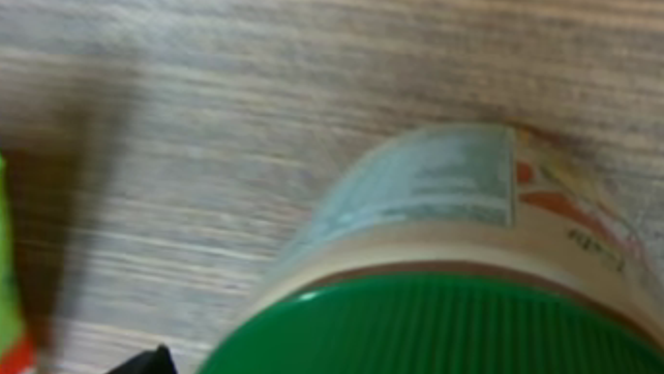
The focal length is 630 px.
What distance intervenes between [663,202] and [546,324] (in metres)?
0.067

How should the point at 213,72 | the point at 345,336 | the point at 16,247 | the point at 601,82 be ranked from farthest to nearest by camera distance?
the point at 16,247 > the point at 213,72 > the point at 601,82 > the point at 345,336

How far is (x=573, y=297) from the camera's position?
2.68 inches

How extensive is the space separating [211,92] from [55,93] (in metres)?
0.035

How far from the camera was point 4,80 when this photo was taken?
0.143m

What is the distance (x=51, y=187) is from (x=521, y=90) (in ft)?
0.344

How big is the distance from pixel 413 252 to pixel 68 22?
0.096 metres

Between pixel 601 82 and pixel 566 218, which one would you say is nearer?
pixel 566 218

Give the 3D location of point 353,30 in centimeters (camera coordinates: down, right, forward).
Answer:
(-3.0, 0.4, 11.9)

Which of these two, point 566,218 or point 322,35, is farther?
point 322,35

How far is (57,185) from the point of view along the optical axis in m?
0.149

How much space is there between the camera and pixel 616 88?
109 millimetres

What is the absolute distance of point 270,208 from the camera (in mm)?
137

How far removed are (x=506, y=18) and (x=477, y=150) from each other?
27 mm

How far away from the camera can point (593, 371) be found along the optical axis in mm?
60

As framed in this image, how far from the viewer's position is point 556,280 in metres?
0.070

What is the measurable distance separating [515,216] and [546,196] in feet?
0.036

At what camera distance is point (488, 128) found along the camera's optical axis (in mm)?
114

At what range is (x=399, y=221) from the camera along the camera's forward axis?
8.1cm

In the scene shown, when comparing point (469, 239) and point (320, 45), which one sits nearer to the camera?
point (469, 239)

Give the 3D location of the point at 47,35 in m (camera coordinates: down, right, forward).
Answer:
(-0.031, -0.057, 0.136)

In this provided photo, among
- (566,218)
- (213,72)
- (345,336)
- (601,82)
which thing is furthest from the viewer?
(213,72)

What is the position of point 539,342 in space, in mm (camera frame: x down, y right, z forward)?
(16, 21, 61)
